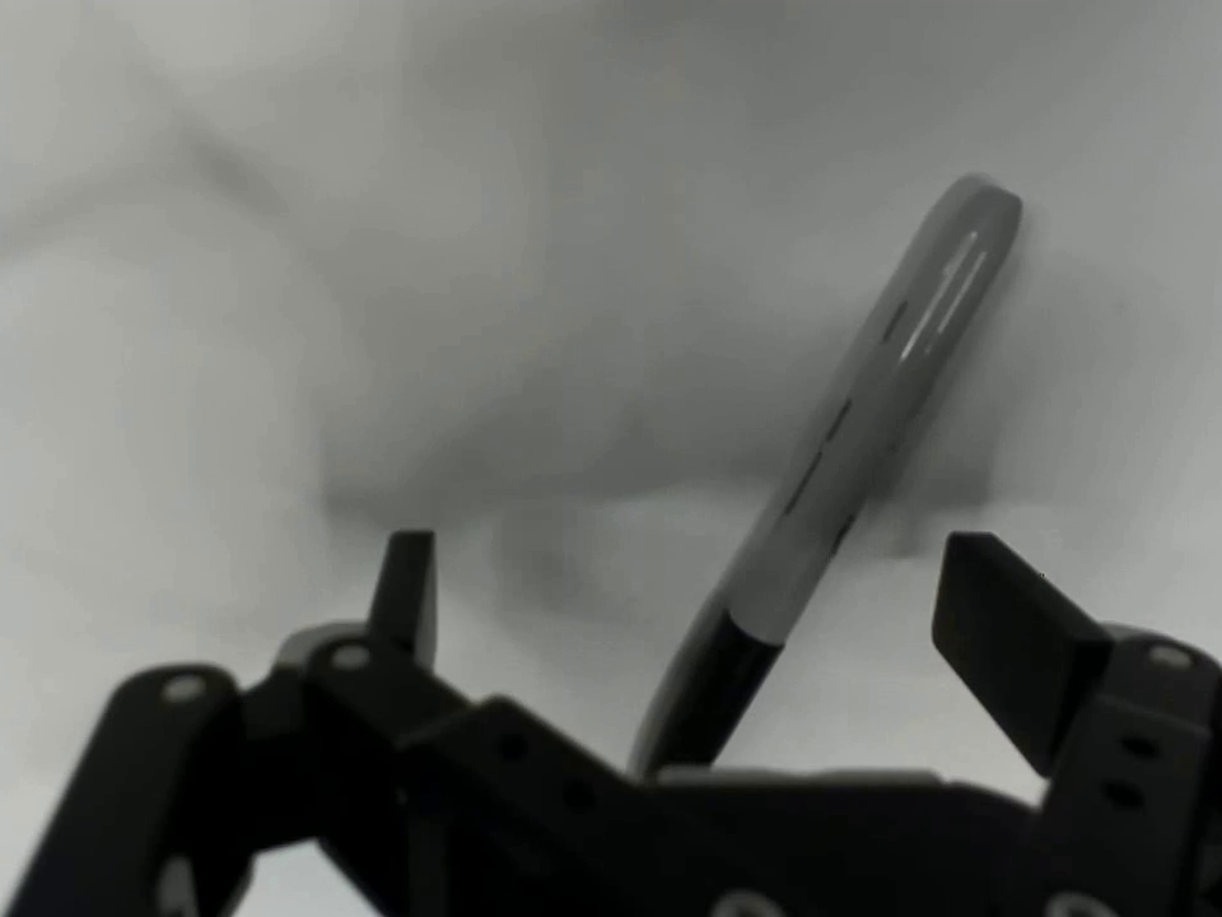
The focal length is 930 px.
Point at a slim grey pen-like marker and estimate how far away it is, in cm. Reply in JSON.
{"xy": [956, 252], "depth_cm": 15.5}
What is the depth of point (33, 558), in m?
0.19
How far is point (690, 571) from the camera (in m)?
0.18
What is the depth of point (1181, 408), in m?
0.17
